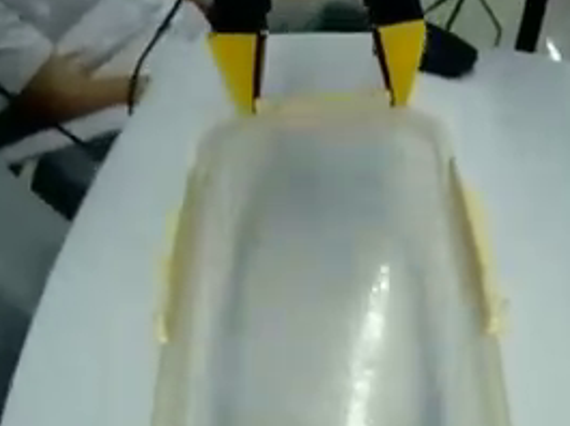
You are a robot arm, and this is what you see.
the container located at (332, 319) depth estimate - 8 inches
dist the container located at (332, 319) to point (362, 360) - 1 inch
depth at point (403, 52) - 7 inches
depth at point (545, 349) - 8 inches
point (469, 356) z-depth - 7 inches
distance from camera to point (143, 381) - 9 inches
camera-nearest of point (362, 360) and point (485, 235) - point (362, 360)
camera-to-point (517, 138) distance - 13 inches
